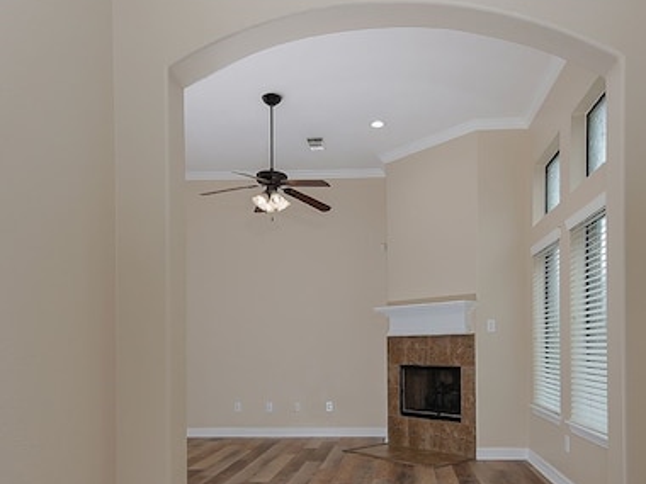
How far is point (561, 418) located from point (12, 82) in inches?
182

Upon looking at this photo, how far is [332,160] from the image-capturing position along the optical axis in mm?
8484

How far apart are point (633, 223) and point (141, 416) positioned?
2351 millimetres

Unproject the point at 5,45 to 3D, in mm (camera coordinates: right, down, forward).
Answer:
(-1063, -659, 2445)

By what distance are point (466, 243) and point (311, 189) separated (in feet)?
8.35

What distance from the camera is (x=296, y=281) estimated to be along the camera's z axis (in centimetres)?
894

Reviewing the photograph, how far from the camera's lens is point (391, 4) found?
11.0ft

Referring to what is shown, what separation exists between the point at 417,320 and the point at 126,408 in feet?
15.9

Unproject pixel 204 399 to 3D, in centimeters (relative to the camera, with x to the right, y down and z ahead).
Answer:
(-148, 197, 889)

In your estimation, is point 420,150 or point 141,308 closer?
point 141,308

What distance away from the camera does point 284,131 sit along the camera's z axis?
23.9 ft

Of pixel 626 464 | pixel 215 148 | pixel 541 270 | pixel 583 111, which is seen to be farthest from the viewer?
pixel 215 148

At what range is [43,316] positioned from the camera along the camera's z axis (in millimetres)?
2584

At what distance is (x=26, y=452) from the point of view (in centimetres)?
242

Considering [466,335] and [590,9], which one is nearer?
[590,9]

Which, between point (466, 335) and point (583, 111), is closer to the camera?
point (583, 111)

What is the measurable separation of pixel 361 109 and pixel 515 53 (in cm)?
165

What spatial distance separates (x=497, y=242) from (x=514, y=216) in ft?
0.98

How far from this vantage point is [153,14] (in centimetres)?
340

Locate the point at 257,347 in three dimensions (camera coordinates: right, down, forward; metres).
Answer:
(-0.81, 1.31, 8.89)

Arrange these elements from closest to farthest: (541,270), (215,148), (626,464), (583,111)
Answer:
(626,464) < (583,111) < (541,270) < (215,148)

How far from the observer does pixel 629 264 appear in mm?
3193

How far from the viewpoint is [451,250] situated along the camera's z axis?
23.8 feet
